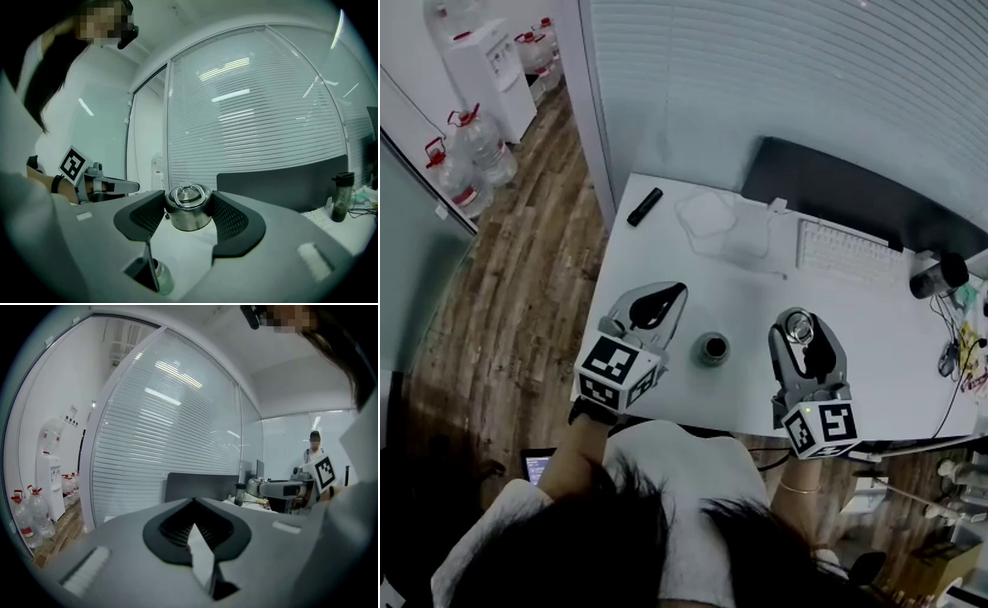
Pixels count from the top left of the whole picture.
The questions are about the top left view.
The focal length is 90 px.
Which is the far one, pixel 178,151 or the round shiny steel lid seen at 189,194? Answer in a sentence. Answer: Pixel 178,151 is farther.
the depth at pixel 144,106? (Unit: inches) Tell me briefly. Answer: About 68.4 in.
Could you estimate how far pixel 245,158 is from the camera? (Unit: inches) Tell me briefly. Answer: Looks like 15.8 in.
Work out which of pixel 144,161 and pixel 202,116 is closer to the camera. Tell me briefly. Answer: Closer: pixel 202,116
Check whether the distance from the camera to pixel 195,97 exceeds 47 in. Answer yes or no. Answer: No.
Distance of pixel 177,180 from the lens? (Unit: inches) Tell me briefly. Answer: Roughly 23.9 in from the viewpoint.
